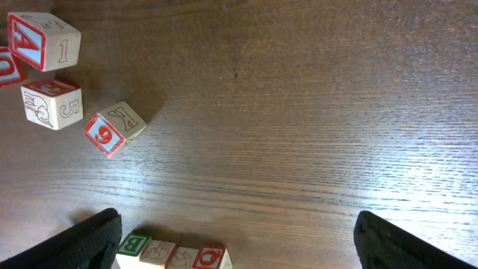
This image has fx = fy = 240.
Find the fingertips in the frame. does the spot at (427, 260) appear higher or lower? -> lower
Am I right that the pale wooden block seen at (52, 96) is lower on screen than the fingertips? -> no
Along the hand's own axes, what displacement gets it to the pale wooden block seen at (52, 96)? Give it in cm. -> 14.5 centimetres left / 1.9 centimetres up / 11.0 centimetres forward
